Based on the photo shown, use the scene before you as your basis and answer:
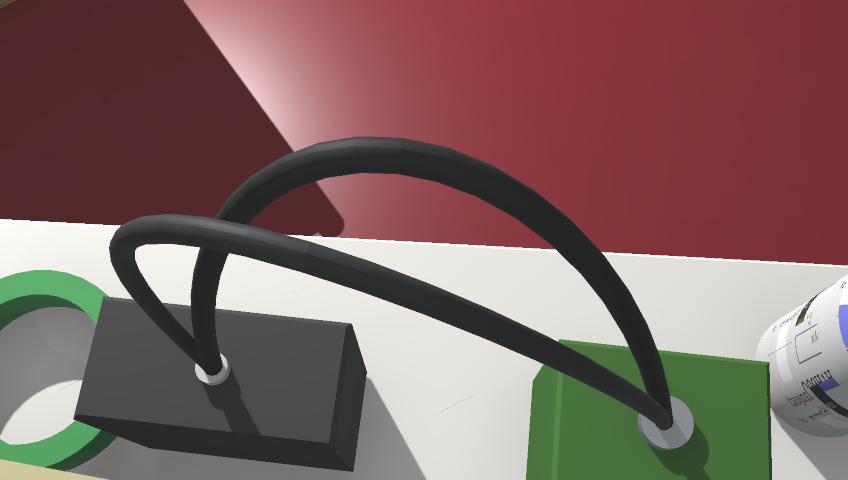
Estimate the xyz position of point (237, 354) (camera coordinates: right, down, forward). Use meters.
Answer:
(-0.076, 0.047, 0.352)

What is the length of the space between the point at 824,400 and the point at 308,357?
0.23 meters

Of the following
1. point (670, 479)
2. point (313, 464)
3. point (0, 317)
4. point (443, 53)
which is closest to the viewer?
point (670, 479)

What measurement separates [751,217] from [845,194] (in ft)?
0.48

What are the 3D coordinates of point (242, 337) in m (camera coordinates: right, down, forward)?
(-0.074, 0.040, 0.354)

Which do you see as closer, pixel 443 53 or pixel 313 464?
pixel 313 464

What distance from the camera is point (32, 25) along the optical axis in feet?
4.42

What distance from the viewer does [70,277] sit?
44.9 centimetres

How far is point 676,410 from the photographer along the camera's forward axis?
0.35 metres

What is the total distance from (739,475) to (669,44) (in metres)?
1.10

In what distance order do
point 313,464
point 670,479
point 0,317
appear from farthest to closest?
1. point 0,317
2. point 313,464
3. point 670,479

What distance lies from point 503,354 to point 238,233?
1.044 feet

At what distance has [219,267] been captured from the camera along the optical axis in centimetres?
24.2

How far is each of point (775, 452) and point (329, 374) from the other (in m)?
0.24

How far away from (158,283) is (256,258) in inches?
13.25

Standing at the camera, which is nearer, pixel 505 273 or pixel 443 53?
pixel 505 273

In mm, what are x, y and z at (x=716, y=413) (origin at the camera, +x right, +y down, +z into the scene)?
(119, 71, 351)

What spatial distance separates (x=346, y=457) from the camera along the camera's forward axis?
394 millimetres

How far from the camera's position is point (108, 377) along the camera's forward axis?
34.8cm

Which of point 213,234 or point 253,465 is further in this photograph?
point 253,465

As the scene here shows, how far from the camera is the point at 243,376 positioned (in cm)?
34.9

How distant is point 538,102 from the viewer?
1.30 meters

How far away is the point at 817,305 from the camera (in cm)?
38.9
